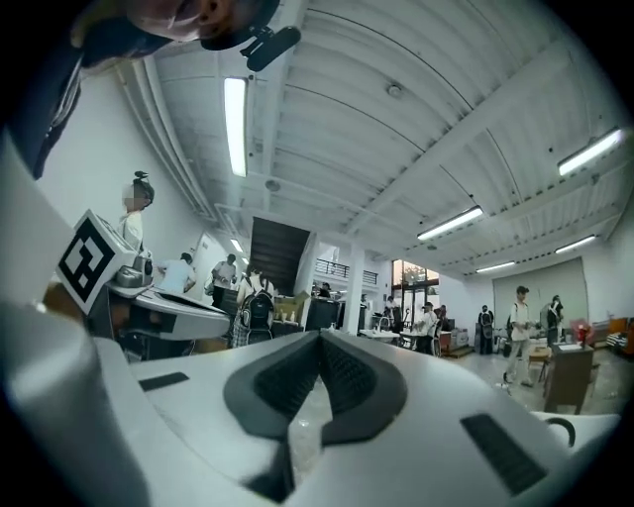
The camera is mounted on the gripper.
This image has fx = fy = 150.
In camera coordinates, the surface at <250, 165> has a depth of 192 cm.
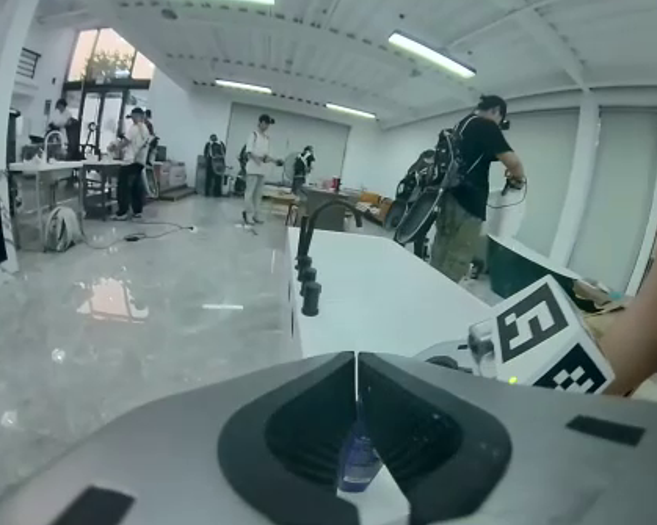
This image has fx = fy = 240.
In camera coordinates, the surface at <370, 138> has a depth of 508 cm.
